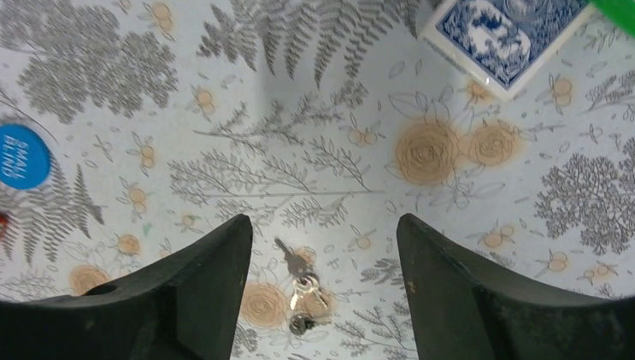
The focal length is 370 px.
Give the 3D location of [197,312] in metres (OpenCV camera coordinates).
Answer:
(-0.029, 0.032, 0.090)

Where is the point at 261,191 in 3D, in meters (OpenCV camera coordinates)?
(-0.039, 0.008, 0.266)

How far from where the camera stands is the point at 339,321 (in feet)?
0.945

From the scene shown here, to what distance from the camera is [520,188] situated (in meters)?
0.239

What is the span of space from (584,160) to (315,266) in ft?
0.634

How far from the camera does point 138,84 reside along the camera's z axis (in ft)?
0.838

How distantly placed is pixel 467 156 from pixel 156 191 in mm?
223

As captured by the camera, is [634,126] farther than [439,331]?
Yes

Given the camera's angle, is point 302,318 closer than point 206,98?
No

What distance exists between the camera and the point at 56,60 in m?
0.259

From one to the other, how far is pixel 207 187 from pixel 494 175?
0.199 metres

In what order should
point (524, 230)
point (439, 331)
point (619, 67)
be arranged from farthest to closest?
point (524, 230) > point (619, 67) > point (439, 331)

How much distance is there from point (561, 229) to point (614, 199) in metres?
0.036

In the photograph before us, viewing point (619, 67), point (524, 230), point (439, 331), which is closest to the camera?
point (439, 331)

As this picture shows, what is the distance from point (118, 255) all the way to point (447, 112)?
10.70 inches

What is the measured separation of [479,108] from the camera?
22.9cm

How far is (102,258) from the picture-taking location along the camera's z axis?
302 millimetres

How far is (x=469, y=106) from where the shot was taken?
0.230 metres

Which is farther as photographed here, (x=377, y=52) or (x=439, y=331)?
(x=377, y=52)

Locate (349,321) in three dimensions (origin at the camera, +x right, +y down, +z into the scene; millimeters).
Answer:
(25, 109, 287)

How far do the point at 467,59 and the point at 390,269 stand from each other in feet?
0.496

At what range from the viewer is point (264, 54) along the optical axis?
0.781 ft

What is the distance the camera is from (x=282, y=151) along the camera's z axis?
0.837ft
